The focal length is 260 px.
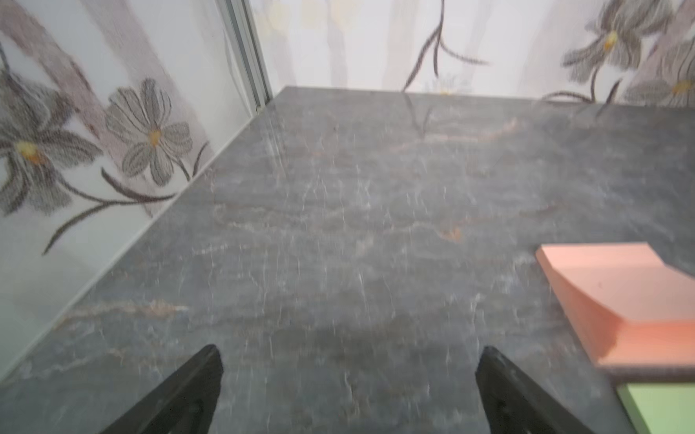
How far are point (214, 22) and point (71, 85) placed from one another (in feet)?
0.672

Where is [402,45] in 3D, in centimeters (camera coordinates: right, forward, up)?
(8.6, 40.3, 24.9)

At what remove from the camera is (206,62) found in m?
0.354

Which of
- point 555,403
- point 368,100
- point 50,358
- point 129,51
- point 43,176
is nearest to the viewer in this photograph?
point 555,403

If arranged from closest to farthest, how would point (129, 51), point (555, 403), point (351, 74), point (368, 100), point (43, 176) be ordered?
point (555, 403)
point (43, 176)
point (129, 51)
point (368, 100)
point (351, 74)

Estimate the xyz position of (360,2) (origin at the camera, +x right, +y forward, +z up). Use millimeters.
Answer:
(19, 386, 300)

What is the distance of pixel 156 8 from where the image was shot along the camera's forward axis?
284 mm

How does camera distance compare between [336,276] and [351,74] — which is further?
[351,74]

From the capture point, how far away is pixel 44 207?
0.217m

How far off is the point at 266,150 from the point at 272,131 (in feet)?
0.141

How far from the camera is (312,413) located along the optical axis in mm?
148

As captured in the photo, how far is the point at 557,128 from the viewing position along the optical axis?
1.052ft

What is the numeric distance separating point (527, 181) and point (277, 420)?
10.97 inches

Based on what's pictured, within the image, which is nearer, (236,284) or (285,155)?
(236,284)

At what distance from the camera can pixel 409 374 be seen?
15.7 cm

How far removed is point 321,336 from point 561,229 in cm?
20.9

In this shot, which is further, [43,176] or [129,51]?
[129,51]

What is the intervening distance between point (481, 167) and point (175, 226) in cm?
31.3

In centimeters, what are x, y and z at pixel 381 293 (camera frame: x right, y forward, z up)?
(2.5, 19.1, -5.1)

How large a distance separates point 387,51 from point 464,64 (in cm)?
11.9

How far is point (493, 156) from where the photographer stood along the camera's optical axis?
0.289 meters

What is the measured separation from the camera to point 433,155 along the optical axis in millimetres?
297

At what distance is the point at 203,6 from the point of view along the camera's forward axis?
34.0 cm
